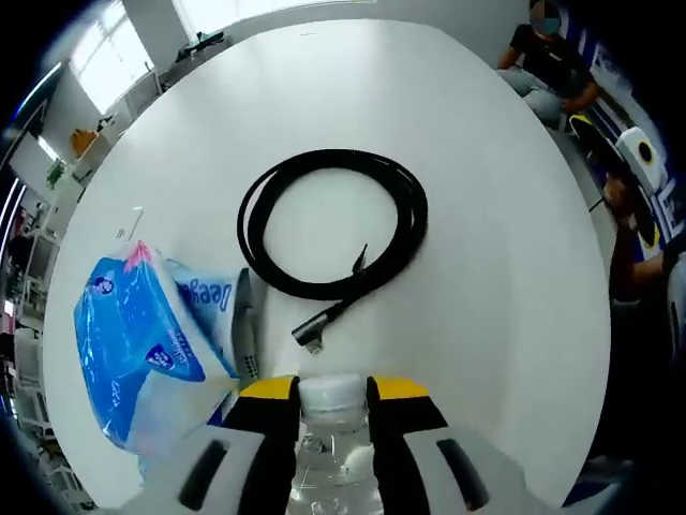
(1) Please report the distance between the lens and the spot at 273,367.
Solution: Roughly 5.4 in.
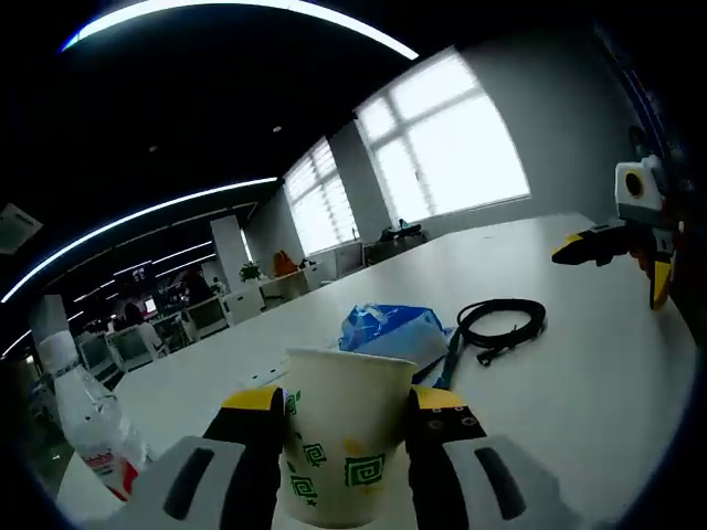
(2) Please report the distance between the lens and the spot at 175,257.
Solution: Roughly 181.9 in.
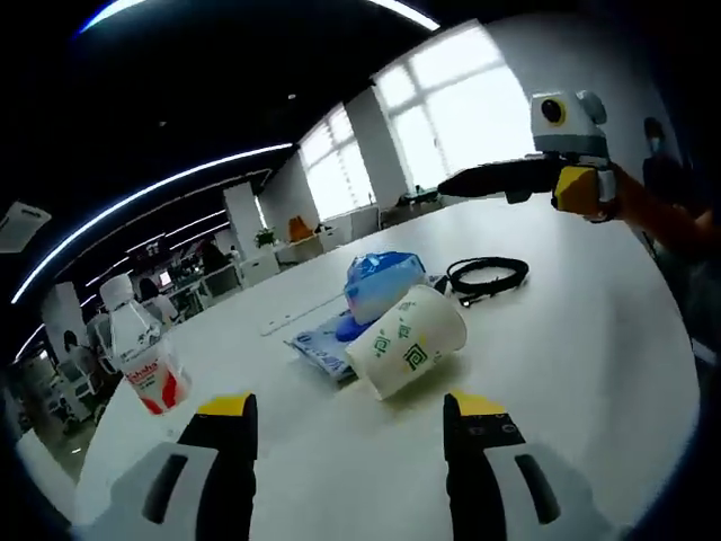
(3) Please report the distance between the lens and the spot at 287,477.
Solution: Roughly 5.1 in.
